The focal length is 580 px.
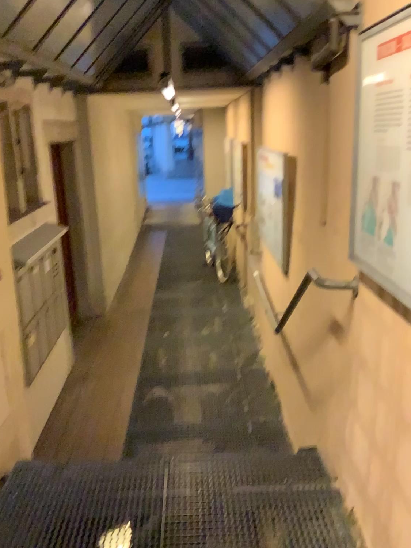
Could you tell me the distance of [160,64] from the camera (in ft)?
15.6

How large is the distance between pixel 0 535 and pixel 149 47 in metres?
3.83

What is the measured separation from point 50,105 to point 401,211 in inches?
151

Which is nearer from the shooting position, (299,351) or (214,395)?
(299,351)

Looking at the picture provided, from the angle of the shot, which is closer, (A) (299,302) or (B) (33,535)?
(B) (33,535)

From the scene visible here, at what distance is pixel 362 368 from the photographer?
2505 millimetres

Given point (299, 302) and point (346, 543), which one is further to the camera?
point (299, 302)

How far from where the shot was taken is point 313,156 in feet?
11.8

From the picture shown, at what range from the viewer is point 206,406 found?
182 inches

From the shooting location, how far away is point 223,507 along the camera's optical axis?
263 cm

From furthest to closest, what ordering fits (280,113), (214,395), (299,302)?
(214,395) → (280,113) → (299,302)

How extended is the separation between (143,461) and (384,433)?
137cm

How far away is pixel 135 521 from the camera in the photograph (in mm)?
2559

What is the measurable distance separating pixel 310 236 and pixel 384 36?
1.74 m

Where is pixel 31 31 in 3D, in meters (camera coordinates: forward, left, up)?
(3.15, 0.94, 1.31)

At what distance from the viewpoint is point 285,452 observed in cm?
317

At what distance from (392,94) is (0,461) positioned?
261cm

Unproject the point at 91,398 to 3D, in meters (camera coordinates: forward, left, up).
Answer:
(4.84, 0.96, -1.05)

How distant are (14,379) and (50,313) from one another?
124 cm

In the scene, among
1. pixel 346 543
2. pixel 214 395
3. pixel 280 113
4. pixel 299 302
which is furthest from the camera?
pixel 214 395

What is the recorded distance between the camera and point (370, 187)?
223 centimetres

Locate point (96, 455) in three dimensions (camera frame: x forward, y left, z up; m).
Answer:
(4.02, 0.76, -1.28)

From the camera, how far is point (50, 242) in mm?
4654
